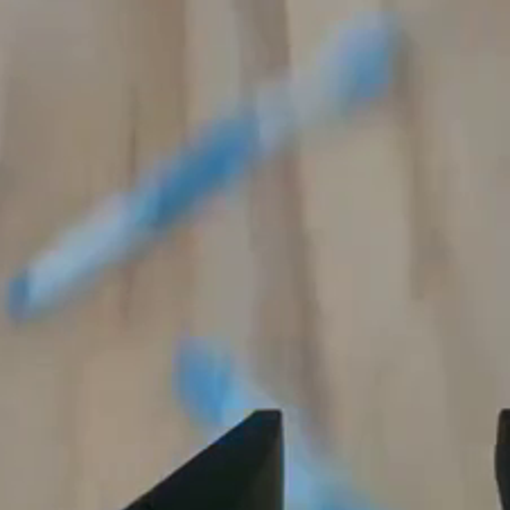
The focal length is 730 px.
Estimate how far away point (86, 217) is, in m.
0.302
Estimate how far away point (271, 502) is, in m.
0.089
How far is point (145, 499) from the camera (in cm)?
7.4
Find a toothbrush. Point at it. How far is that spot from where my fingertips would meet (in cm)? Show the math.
Where the fingertips would meet: at (390, 437), depth ≈ 10.9 cm
Toothbrush: at (344, 82), depth ≈ 29.3 cm
Forward = object depth - fingertip depth = 29.3 - 10.9 = 18.4 cm
Right of the fingertips ≈ -0.1 cm
Down from the fingertips ≈ -11.1 cm
Straight-line distance = √(forward² + right² + down²) = √(18.4² + (-0.1)² + (-11.1)²) = 21.5 cm
